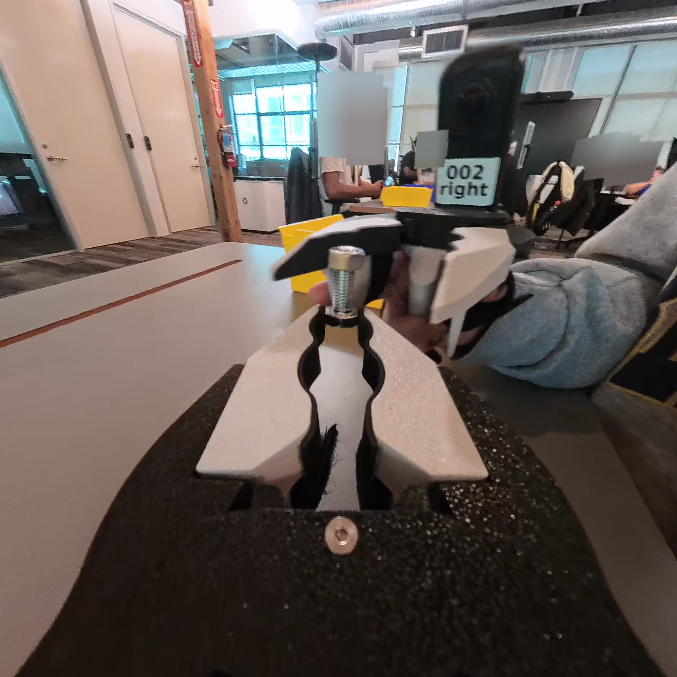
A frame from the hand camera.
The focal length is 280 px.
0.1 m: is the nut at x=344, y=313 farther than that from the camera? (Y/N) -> Y.
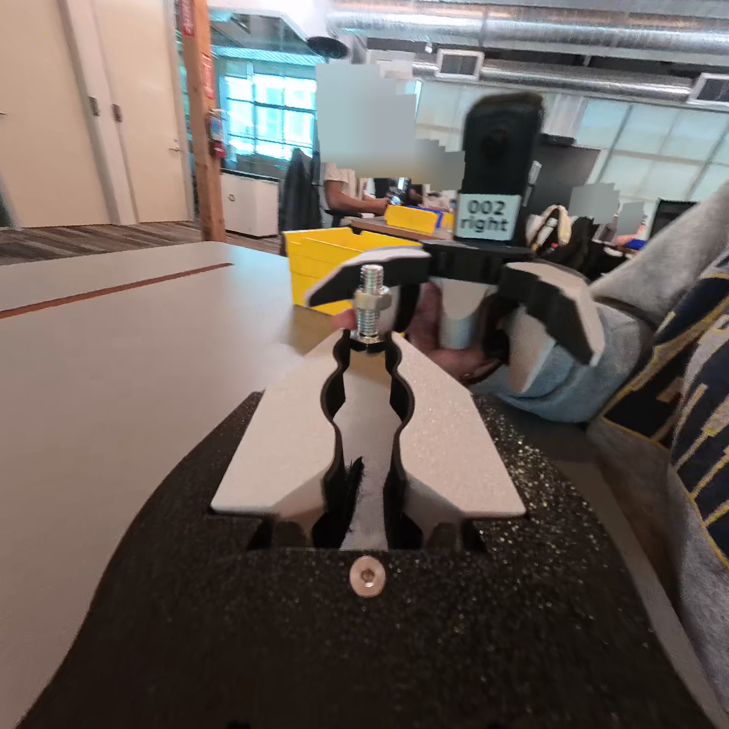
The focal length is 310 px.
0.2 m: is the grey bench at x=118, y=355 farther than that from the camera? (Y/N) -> Y.
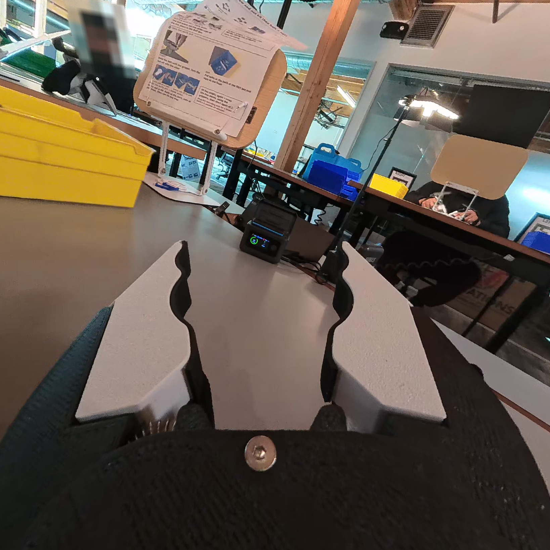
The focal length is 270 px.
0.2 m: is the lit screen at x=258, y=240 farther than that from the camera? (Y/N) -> Y.
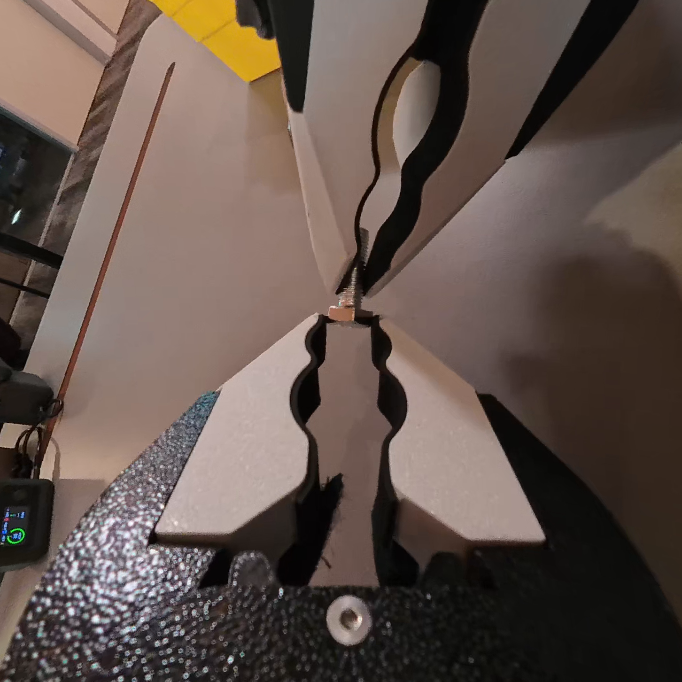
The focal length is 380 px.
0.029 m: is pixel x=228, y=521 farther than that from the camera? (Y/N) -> Y.
